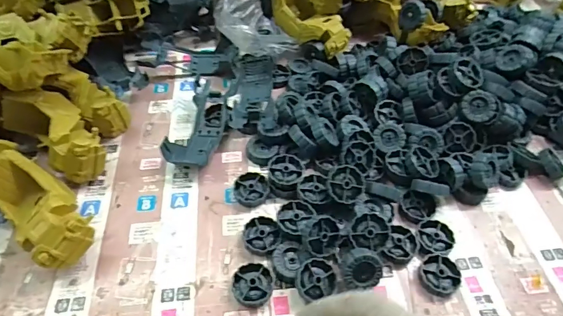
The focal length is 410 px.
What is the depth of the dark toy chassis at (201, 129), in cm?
49.1
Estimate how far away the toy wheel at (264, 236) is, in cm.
41.1
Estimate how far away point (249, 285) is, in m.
0.371
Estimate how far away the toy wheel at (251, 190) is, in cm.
44.5
